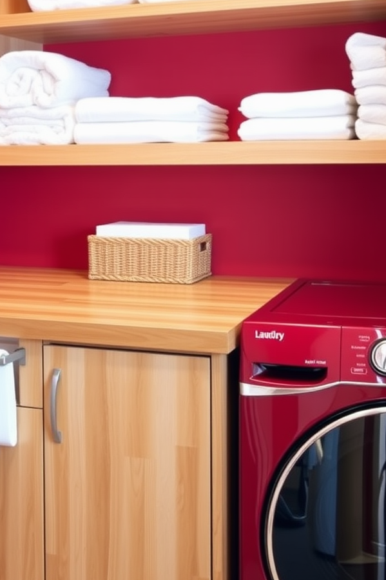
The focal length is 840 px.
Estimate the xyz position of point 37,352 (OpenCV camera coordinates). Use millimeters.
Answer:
(-341, 137, 1844)

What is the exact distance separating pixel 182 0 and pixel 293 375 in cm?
98

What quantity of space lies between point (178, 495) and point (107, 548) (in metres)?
0.21

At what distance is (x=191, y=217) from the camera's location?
247 cm

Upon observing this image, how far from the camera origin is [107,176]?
100 inches

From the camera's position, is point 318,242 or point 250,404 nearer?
point 250,404

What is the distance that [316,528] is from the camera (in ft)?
5.71

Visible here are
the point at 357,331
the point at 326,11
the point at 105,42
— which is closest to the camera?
the point at 357,331

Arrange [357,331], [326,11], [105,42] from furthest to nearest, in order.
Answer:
1. [105,42]
2. [326,11]
3. [357,331]

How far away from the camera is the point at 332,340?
1.69 meters

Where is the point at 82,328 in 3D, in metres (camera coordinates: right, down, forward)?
(-0.23, 0.08, 1.78)

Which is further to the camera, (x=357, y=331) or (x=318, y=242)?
(x=318, y=242)

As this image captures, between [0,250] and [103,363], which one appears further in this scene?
[0,250]

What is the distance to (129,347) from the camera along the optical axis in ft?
5.81

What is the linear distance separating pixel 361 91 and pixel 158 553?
1.13 metres

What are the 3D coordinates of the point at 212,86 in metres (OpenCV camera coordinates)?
(0.06, -0.59, 2.40)

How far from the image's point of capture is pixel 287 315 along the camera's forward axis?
1793 millimetres

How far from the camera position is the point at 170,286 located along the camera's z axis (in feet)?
7.31

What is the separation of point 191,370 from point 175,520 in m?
0.32

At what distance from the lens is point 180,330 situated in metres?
1.71

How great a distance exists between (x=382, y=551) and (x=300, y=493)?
0.62 ft

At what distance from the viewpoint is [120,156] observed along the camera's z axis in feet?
7.15

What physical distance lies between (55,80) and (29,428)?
37.0 inches
